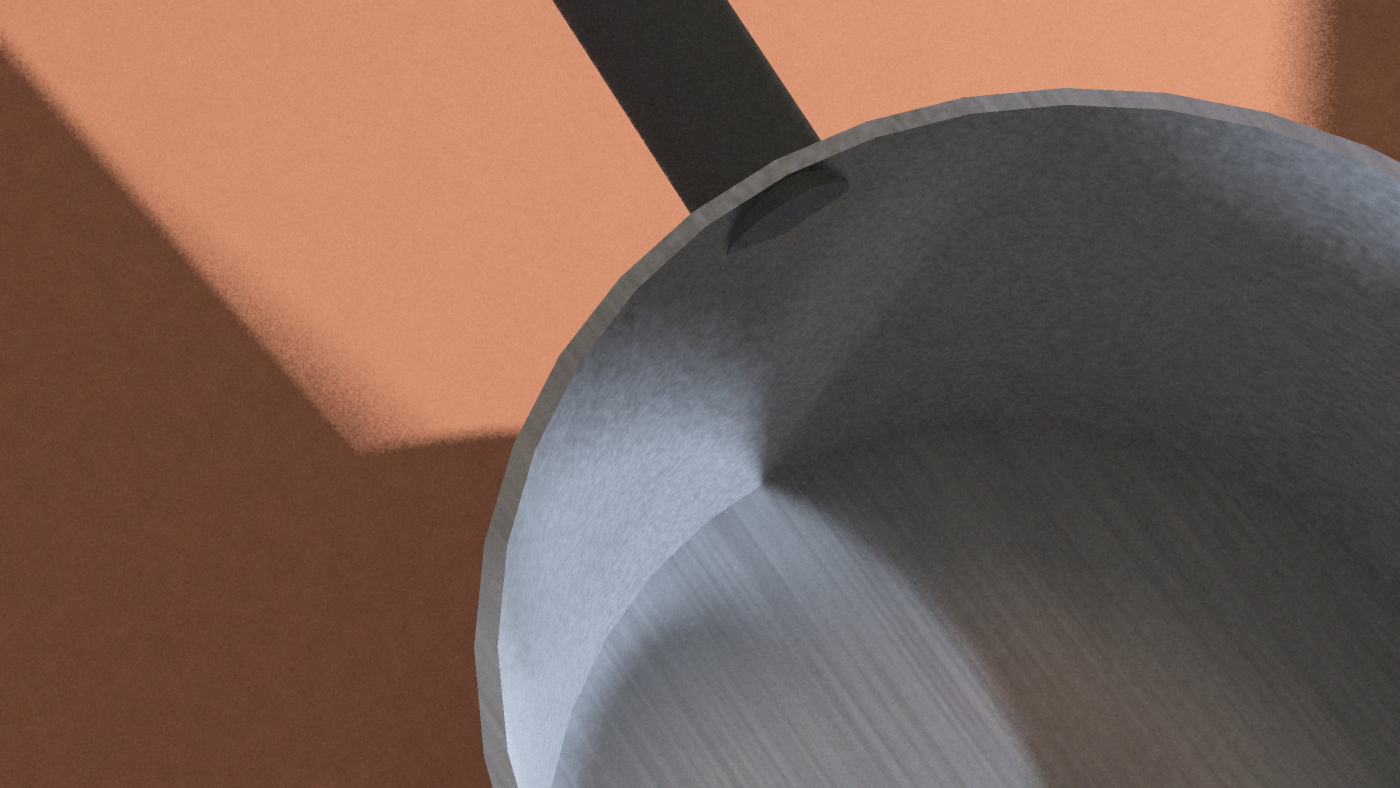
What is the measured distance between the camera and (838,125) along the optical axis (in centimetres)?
47.4

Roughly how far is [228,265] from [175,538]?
0.182 ft

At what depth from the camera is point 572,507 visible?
364 millimetres

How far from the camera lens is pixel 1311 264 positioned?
14.99 inches

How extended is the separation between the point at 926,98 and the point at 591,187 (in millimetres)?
67

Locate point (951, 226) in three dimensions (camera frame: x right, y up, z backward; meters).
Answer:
(0.039, 0.026, -0.385)

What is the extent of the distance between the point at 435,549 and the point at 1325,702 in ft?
0.50

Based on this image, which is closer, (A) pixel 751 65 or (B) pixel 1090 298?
(A) pixel 751 65

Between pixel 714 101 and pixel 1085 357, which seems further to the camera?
pixel 1085 357

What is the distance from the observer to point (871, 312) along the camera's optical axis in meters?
0.40

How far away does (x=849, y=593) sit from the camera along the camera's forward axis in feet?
1.39

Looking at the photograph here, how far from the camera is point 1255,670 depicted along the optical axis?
0.42 meters

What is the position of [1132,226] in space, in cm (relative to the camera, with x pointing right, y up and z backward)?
(6.7, 2.6, -38.7)

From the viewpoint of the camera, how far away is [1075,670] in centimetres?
41.7

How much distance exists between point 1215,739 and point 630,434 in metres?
0.11

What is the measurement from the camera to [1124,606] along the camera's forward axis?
1.386 feet

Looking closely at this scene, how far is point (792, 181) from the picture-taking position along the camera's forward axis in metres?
0.35

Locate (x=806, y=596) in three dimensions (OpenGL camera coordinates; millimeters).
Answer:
(18, -34, -422)

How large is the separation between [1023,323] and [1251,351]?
0.04 metres

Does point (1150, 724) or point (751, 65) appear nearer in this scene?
point (751, 65)

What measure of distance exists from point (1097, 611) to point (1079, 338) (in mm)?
47
